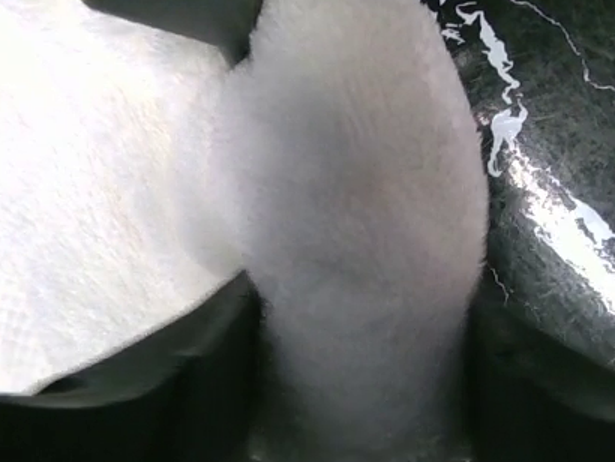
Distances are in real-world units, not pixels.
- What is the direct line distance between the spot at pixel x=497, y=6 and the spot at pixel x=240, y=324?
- About 12.3 centimetres apart.
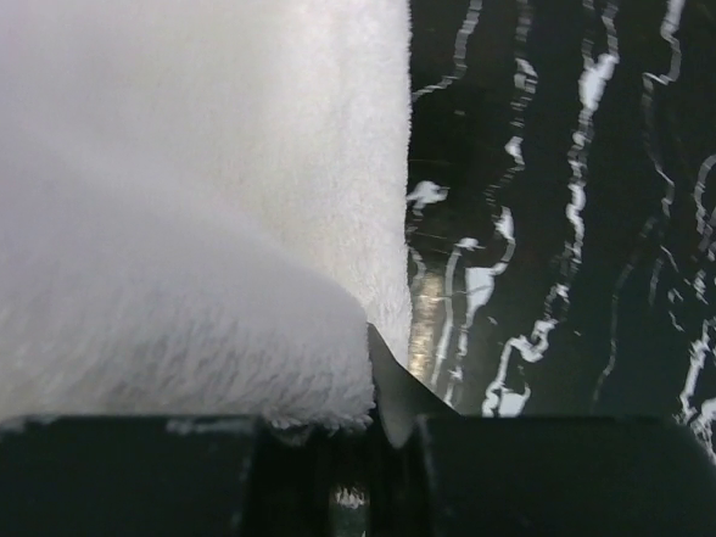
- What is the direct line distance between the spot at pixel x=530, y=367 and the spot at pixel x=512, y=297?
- About 3.6 centimetres apart.
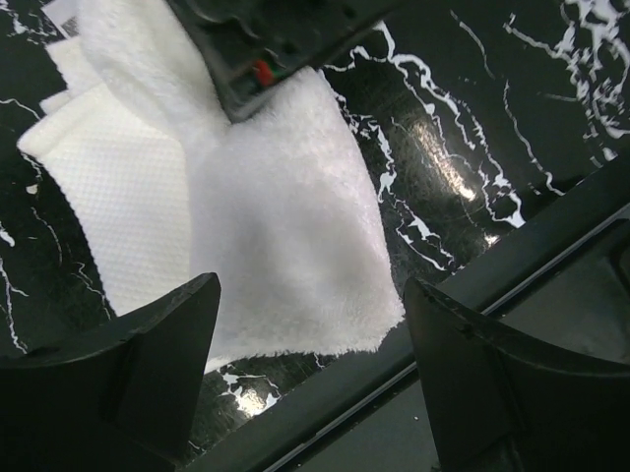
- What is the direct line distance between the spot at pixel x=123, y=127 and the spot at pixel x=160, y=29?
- About 8.4 centimetres apart.
